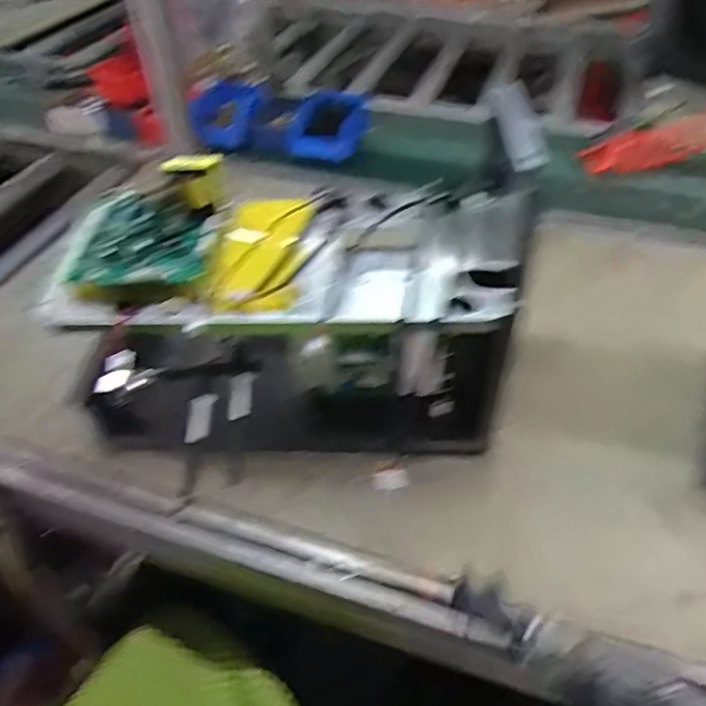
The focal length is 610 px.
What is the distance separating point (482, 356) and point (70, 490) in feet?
1.41

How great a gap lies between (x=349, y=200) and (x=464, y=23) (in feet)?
4.47

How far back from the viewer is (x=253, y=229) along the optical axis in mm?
576

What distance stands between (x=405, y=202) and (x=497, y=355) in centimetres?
17.5

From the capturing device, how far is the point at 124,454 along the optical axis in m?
0.63

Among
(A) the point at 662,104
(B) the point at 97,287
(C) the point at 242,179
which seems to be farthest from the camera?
(A) the point at 662,104

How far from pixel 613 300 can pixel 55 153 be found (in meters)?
0.97

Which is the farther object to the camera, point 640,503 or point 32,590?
point 32,590

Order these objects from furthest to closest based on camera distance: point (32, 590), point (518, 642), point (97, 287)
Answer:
point (32, 590) → point (97, 287) → point (518, 642)

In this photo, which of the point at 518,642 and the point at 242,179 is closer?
the point at 518,642

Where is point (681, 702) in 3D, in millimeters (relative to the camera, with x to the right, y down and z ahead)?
(157, 167, 290)

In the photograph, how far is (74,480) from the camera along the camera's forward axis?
0.61 m

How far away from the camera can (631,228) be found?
0.91 metres

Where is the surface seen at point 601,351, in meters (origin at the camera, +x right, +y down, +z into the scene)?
(0.308, -0.002, 0.754)

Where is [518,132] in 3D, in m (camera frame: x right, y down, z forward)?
(0.260, -0.347, 0.956)

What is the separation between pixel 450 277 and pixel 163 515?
35.2cm

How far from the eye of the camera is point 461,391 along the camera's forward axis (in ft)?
2.04

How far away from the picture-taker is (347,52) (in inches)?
65.42

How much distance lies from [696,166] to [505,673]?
0.93m

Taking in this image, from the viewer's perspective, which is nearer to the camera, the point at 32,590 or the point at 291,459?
the point at 291,459

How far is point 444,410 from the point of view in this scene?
638 millimetres

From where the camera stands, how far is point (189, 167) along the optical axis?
0.55 metres

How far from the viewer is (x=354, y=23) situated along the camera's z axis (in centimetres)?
166.1
